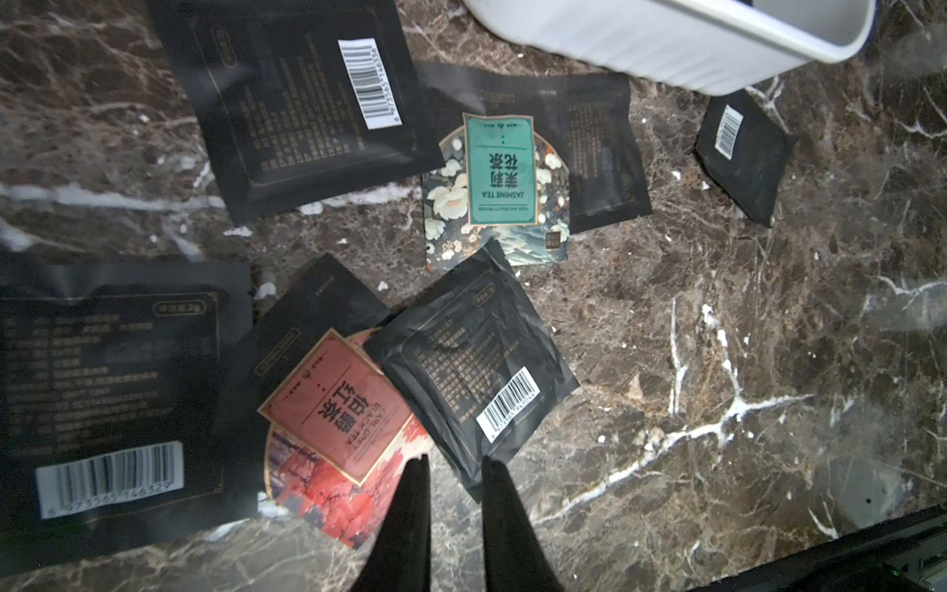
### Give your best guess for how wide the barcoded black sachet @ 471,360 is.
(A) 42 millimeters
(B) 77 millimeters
(B) 77 millimeters

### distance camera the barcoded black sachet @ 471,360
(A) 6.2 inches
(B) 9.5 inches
(A) 6.2 inches

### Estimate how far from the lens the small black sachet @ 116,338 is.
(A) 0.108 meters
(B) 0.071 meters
(A) 0.108 meters

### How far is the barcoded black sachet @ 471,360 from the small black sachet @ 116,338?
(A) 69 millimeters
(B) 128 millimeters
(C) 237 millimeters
(B) 128 millimeters

